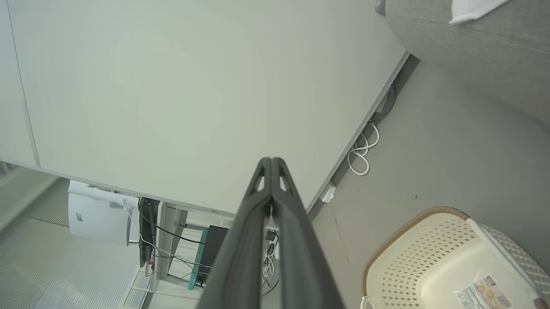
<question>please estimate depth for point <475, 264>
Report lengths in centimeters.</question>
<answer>37.9 cm</answer>
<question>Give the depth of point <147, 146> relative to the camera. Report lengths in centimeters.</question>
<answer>77.1 cm</answer>
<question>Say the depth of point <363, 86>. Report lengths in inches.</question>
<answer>27.3 in</answer>
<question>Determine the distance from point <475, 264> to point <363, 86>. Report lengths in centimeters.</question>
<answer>54.5 cm</answer>
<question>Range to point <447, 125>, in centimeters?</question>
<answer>52.5 cm</answer>
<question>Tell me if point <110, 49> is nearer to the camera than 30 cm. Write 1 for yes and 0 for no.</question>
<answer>0</answer>
